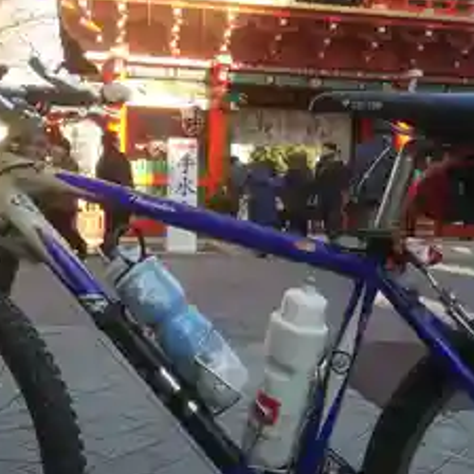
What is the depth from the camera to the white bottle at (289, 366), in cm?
141.0
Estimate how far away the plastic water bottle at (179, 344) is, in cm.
147.8
